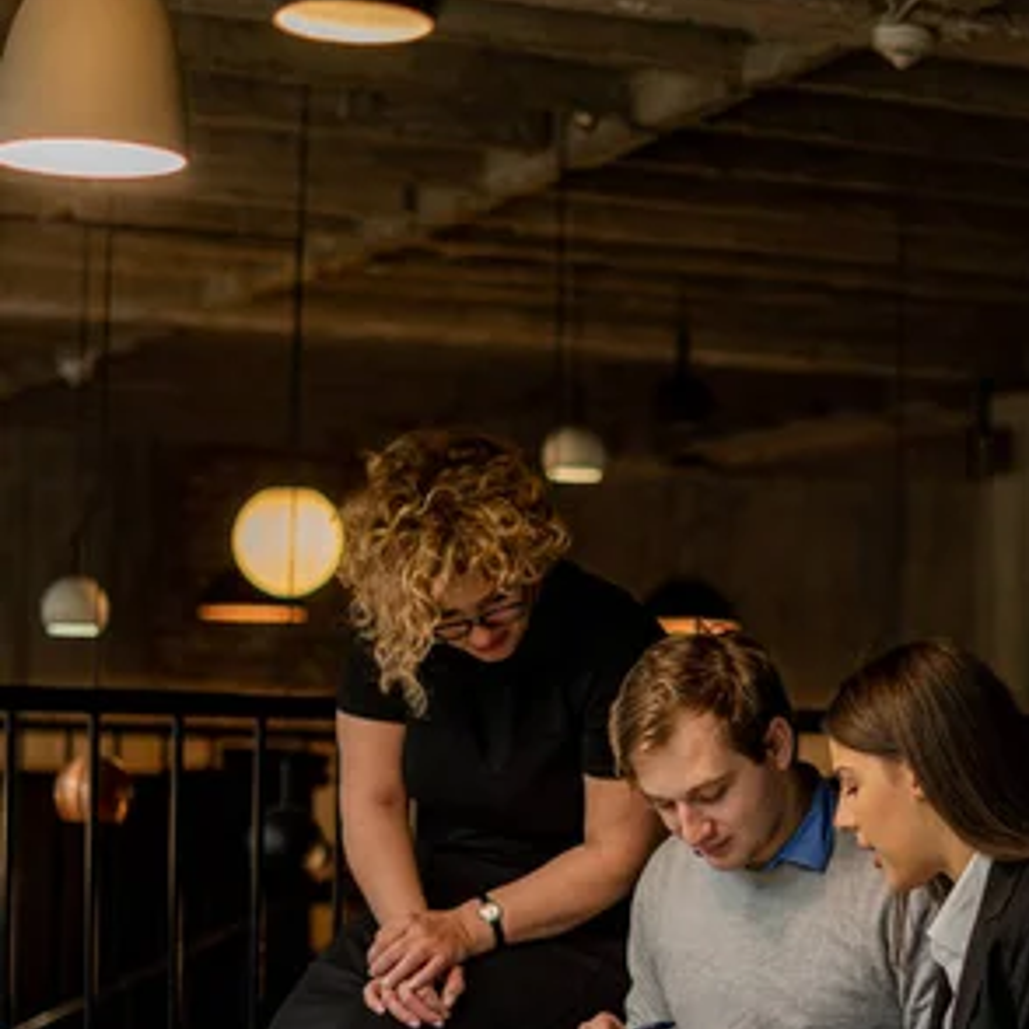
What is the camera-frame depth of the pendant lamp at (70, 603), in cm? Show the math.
Edge pixels: (39, 607), (110, 607)
Actual size across the view ≈ 27.1 cm
Apparent size = 110 - 39 = 71 px
Focal length ≈ 3200 px
Depth = focal length * actual size / apparent size = 3200 * 27.1 / 71 = 1221.4 cm
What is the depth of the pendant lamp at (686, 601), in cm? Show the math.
Edge pixels: (648, 612), (728, 598)
Actual size across the view ≈ 33.3 cm
Apparent size = sqrt((728 - 648)^2 + (612 - 598)^2) = 81 px
Depth = focal length * actual size / apparent size = 3200 * 33.3 / 81 = 1315.6 cm
